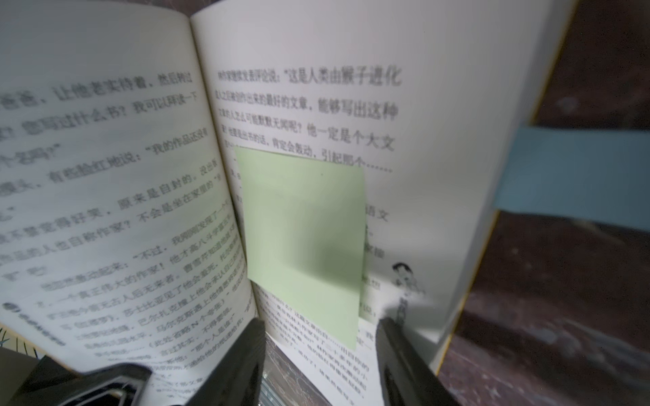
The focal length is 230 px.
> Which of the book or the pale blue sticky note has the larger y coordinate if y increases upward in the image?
the book
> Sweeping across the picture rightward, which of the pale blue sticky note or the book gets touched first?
the book
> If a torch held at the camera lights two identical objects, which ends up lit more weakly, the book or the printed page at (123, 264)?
the printed page
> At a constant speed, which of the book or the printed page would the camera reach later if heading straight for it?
the printed page
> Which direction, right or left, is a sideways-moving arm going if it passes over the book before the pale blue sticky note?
right
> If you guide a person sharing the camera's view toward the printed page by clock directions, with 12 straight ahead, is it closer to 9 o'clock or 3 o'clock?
9 o'clock
